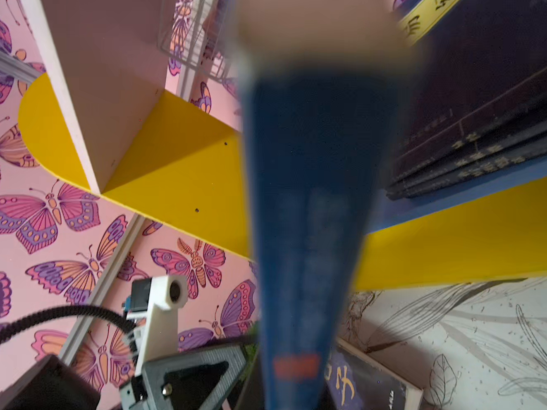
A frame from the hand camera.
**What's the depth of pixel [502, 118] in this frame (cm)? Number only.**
13.0

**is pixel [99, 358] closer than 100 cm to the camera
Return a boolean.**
true

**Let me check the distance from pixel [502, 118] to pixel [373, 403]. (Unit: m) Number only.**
0.274

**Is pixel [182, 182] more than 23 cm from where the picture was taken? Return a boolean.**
true

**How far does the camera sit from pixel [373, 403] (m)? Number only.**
0.283

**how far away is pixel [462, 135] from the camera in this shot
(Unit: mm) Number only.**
147

